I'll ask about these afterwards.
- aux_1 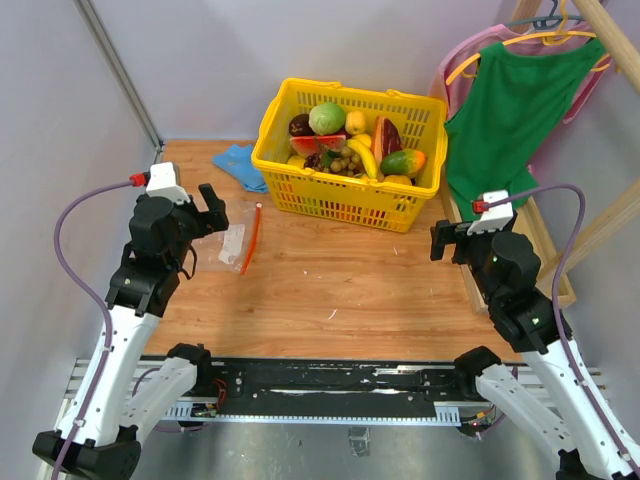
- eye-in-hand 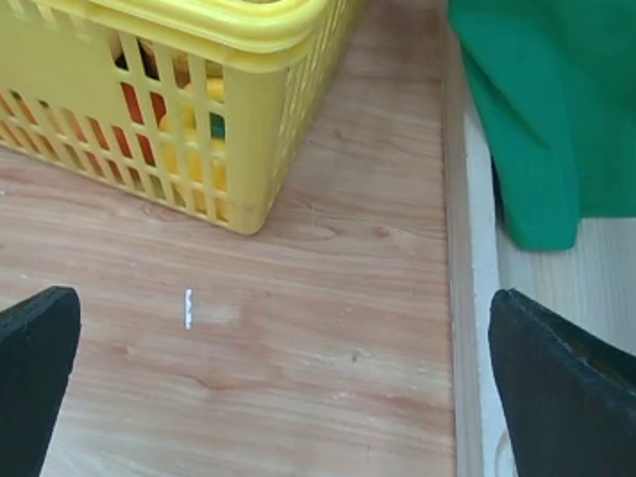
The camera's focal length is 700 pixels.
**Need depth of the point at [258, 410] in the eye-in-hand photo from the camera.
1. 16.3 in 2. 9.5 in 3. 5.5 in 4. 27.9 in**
1

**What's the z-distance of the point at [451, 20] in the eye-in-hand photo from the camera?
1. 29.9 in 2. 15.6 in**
2

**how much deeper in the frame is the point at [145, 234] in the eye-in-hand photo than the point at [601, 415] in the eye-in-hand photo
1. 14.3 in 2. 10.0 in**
1

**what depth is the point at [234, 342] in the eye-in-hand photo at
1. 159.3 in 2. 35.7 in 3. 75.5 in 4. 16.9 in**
4

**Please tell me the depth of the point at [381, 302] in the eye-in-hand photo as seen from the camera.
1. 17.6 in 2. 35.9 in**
1

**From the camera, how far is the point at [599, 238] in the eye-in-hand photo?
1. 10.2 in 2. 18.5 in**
2

